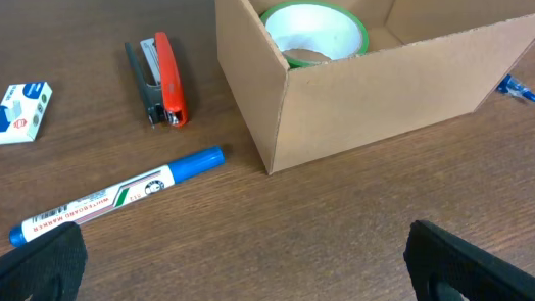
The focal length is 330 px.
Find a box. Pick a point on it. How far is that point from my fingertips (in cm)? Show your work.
Where the fingertips would meet: pixel (247, 238), depth ≈ 9.5 cm
Box: pixel (14, 127), depth ≈ 24.3 cm
Ahead = object depth - fingertip depth = 24.3 - 9.5 = 14.8 cm
Right of the fingertips ≈ -17.3 cm
Down from the fingertips ≈ -2.9 cm
Total distance = sqrt(ahead^2 + right^2 + down^2) = sqrt(14.8^2 + (-17.3)^2 + (-2.9)^2) = 23.0 cm
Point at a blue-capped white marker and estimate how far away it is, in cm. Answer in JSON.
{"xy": [132, 190], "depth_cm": 21.6}
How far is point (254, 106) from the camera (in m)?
0.23
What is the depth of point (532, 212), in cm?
22.9
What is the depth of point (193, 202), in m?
0.23
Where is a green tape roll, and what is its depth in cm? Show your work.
Location: (311, 24)
Edges: (311, 50), (319, 1)
Apparent size = sqrt((319 - 311)^2 + (50 - 1)^2) = 50 px
Physical size ≈ 4.4 cm
Distance = focal length * physical size / apparent size = 330 * 4.4 / 50 = 29.0 cm
